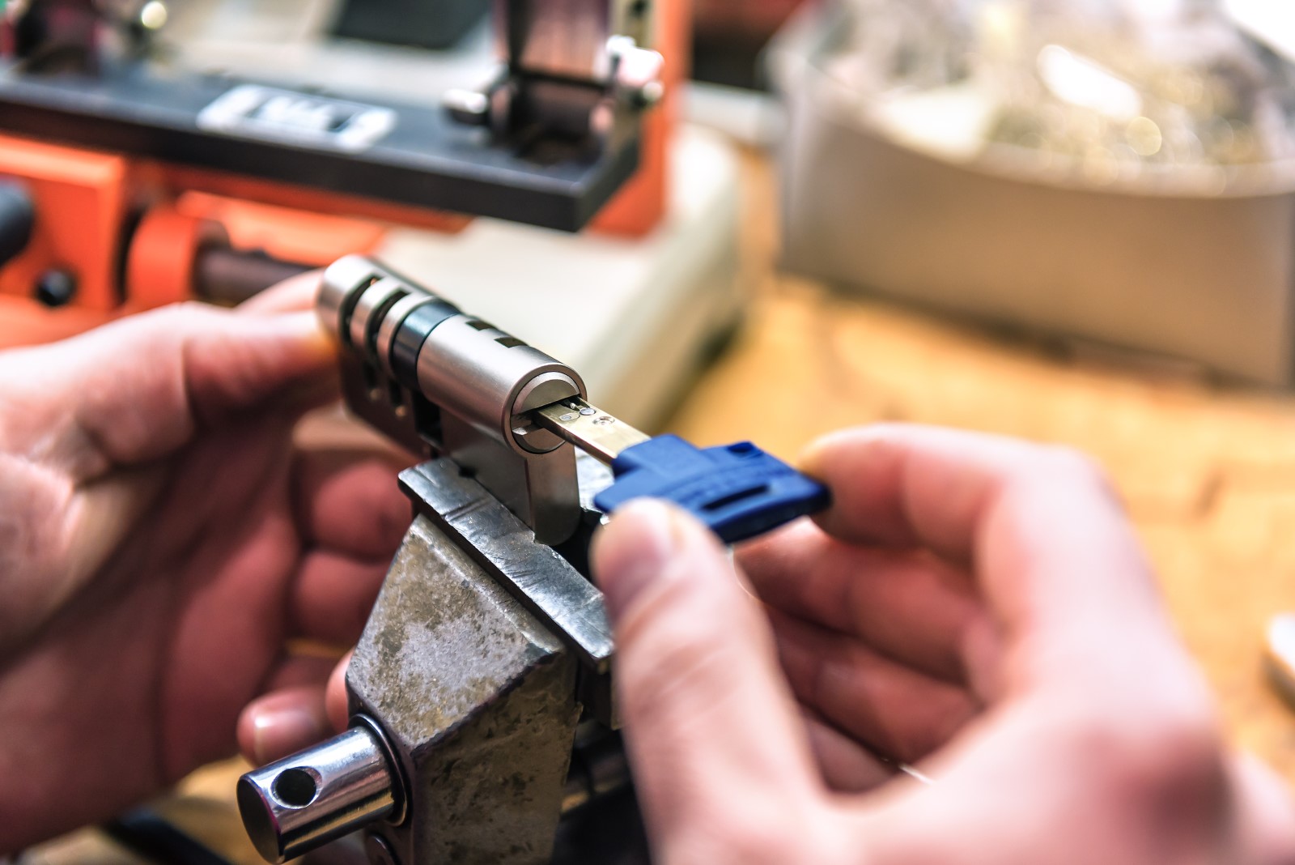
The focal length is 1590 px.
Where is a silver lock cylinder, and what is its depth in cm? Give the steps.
Pixel: (494, 381)
Opposite edges: (425, 342), (561, 441)
Size in the image = √((561 − 425)² + (441 − 342)²) = 168 px
True size ≈ 3.4 cm
Depth = focal length × true size / size in the image = 1590 × 3.4 / 168 = 32.2 cm
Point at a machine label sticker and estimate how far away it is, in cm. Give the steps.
Pixel: (297, 118)
Opposite edges: (204, 110), (395, 125)
Size in the image = √((395 − 204)² + (125 − 110)²) = 192 px
True size ≈ 5.6 cm
Depth = focal length × true size / size in the image = 1590 × 5.6 / 192 = 46.4 cm
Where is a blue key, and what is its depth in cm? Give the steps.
Pixel: (715, 484)
Opposite edges: (612, 469), (829, 503)
Size in the image = √((829 − 612)² + (503 − 469)²) = 220 px
True size ≈ 4.1 cm
Depth = focal length × true size / size in the image = 1590 × 4.1 / 220 = 29.6 cm
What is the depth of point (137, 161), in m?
0.471
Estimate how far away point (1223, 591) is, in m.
0.546
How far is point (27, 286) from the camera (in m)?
0.470
